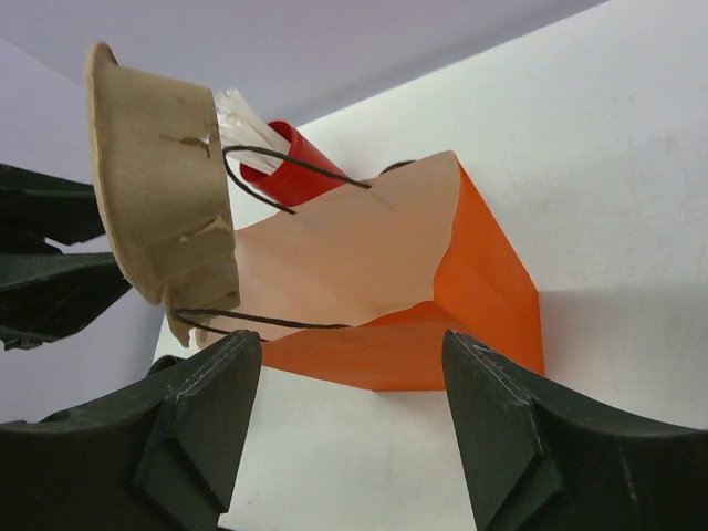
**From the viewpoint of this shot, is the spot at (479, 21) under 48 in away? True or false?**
True.

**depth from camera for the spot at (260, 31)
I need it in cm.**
Around 69.7 cm.

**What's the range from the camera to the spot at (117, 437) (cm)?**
Around 6.1 cm.

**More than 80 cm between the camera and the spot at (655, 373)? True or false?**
False.

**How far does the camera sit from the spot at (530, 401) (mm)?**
Around 80 mm.

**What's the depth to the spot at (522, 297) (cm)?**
Around 41.6 cm.

